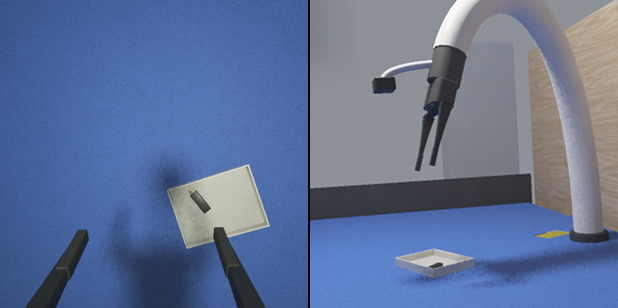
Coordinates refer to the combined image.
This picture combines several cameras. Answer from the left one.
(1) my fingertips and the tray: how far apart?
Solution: 21 cm.
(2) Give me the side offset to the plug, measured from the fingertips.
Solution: Right: 7 cm.
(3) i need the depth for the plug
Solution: 33 cm.
